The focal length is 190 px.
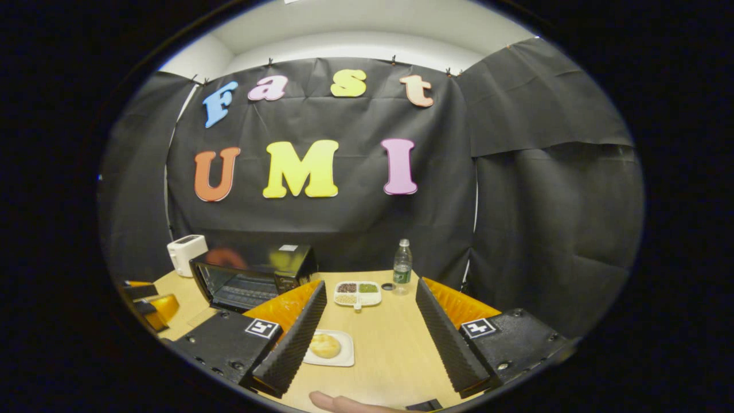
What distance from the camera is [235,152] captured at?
72.1 cm

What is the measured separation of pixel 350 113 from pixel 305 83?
37.0 centimetres

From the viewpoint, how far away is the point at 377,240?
892 mm

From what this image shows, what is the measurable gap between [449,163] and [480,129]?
330mm

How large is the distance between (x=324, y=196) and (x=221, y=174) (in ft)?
1.908

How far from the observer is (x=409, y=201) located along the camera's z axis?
0.909m

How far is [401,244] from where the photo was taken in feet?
1.947

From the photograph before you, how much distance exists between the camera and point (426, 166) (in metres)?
0.919

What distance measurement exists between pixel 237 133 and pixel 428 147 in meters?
1.021

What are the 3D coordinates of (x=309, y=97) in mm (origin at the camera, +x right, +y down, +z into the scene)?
(-318, -693, 790)

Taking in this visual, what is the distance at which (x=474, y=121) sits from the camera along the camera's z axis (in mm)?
874

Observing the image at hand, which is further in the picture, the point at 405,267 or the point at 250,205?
the point at 250,205

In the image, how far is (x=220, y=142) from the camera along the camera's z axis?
2.265 feet

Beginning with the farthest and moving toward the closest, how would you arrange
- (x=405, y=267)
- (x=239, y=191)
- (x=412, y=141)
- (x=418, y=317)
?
1. (x=412, y=141)
2. (x=239, y=191)
3. (x=405, y=267)
4. (x=418, y=317)

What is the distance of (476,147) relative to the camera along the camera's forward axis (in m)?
0.895

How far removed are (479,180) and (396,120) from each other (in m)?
0.599

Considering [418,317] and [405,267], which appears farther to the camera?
[405,267]

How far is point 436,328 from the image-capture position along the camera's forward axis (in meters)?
0.087

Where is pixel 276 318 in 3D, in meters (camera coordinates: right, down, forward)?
(-0.054, 0.072, 0.081)

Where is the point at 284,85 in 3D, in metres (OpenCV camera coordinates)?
(-0.478, -0.808, 0.746)

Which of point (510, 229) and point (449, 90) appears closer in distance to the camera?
point (510, 229)

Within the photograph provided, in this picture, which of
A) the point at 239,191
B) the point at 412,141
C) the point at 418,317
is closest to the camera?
the point at 418,317

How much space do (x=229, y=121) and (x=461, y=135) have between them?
1.350 m
